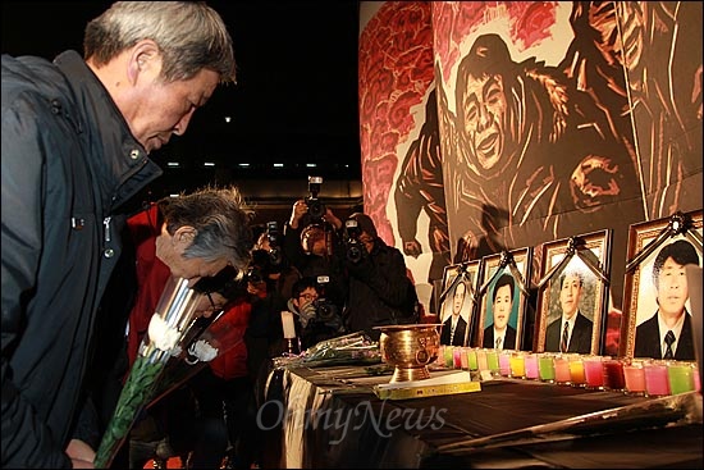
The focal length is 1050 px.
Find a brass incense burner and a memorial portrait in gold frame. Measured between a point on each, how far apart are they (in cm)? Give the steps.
Brass incense burner: at (410, 350), depth: about 379.7 cm
Memorial portrait in gold frame: at (574, 293), depth: about 401.3 cm
Gap in the image plane: about 66.8 cm
Depth gap = 401.3 - 379.7 = 21.6 cm
Straight-line distance = sqrt(gap in the image plane^2 + depth gap^2) = sqrt(66.8^2 + 21.6^2) = 70.2 cm
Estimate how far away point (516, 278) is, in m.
4.380
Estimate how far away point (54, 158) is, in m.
2.957
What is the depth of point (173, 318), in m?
3.300
